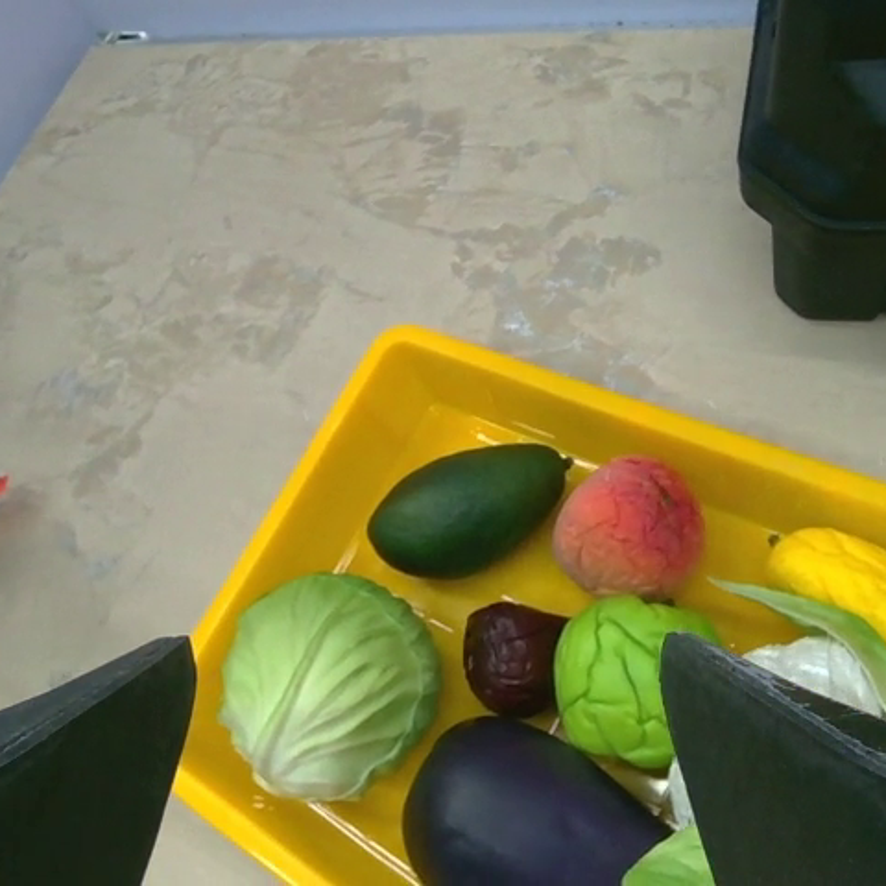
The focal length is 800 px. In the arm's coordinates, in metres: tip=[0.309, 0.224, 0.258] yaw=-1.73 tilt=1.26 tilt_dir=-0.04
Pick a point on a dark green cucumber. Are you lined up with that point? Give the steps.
Dark green cucumber: pixel (466, 508)
Where the gripper would land if lowered straight down: (596, 776)
Gap right in the picture: about -0.046 m
Gap up in the picture: about 0.117 m
Picture right, in the arm's axes = (cos(yaw), sin(yaw)) = (cos(-1.73), sin(-1.73)) = (-0.159, -0.987)
Picture up, in the arm's axes = (-sin(yaw), cos(yaw)) = (0.987, -0.159)
Move = gap right * picture right + gap up * picture up = -0.046 * (-0.159, -0.987) + 0.117 * (0.987, -0.159) = (0.123, 0.027) m
Target = tip + move = (0.309, 0.224) + (0.123, 0.027) = (0.432, 0.251) m
Distance to move = sqrt(0.123^2 + 0.027^2) = 0.126 m
Lined up (within 0.02 m)? 0.126 >= 0.02, so no
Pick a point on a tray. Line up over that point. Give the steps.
Tray: pixel (438, 397)
Where the gripper would land if lowered straight down: (596, 776)
Gap right in the picture: about -0.070 m
Gap up in the picture: about 0.205 m
Picture right, in the arm's axes = (cos(yaw), sin(yaw)) = (cos(-1.73), sin(-1.73)) = (-0.159, -0.987)
Picture up, in the arm's axes = (-sin(yaw), cos(yaw)) = (0.987, -0.159)
Move = gap right * picture right + gap up * picture up = -0.070 * (-0.159, -0.987) + 0.205 * (0.987, -0.159) = (0.213, 0.036) m
Target = tip + move = (0.309, 0.224) + (0.213, 0.036) = (0.522, 0.260) m
Distance to move = sqrt(0.213^2 + 0.036^2) = 0.216 m
Already lined up (within 0.02 m)? 0.216 >= 0.02, so no
